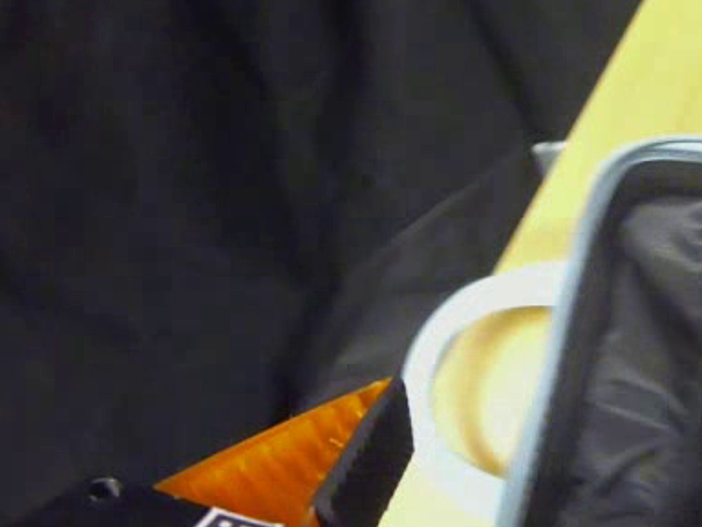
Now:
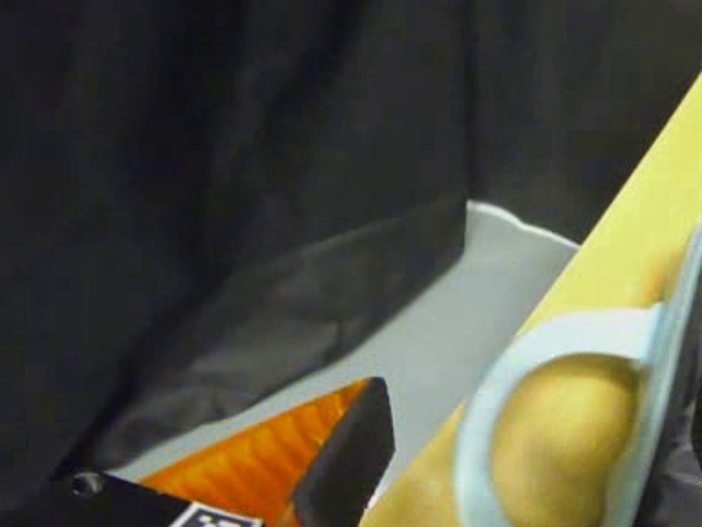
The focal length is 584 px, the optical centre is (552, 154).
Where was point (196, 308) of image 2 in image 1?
[322, 309]
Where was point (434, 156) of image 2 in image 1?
[491, 117]
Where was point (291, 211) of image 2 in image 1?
[374, 205]
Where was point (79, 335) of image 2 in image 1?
[226, 360]
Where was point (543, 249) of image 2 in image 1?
hidden
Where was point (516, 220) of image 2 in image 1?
hidden
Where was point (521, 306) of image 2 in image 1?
hidden
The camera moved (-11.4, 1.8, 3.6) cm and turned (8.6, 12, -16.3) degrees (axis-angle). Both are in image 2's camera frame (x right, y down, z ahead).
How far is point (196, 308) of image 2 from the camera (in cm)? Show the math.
Same point in image 1: (322, 309)
Lens distortion: too large to triangulate
Estimated depth ≈ 61.0 cm
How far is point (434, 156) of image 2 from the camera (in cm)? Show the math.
Same point in image 1: (491, 117)
Lens distortion: small
Without the rotation = (491, 117) rotated by (-8.6, -12, 16.3) degrees = (365, 170)
Shift in x = 365 − 434 = -69 px
Pixels from centre = 365 − 552 = -187 px
Depth = (focal length × move right − pixels from centre × move ahead) / shift = (584 × (-11.4) − (-187) × 3.6) / (-69) = (-6657.6 − (-673.2)) / (-69) = -5984.4 / (-69) = 86.7 cm
